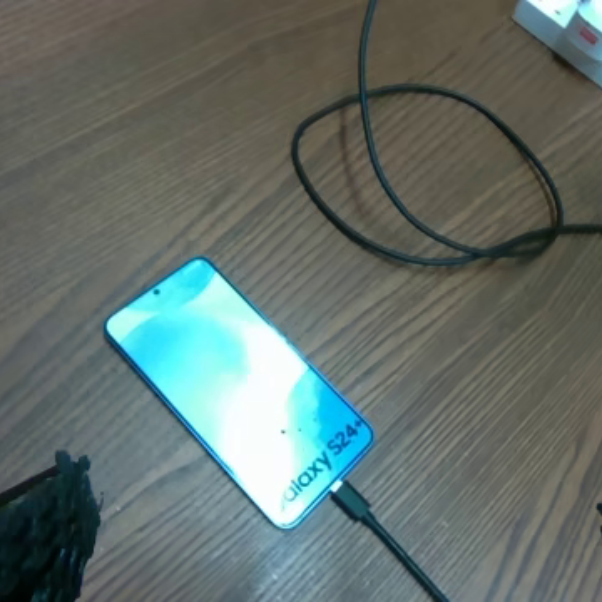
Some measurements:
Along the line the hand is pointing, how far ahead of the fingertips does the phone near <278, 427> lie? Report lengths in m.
0.172 m
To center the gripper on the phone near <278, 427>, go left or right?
Left
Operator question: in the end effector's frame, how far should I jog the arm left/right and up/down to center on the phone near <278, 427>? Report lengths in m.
0.043 m to the left / 0.125 m down
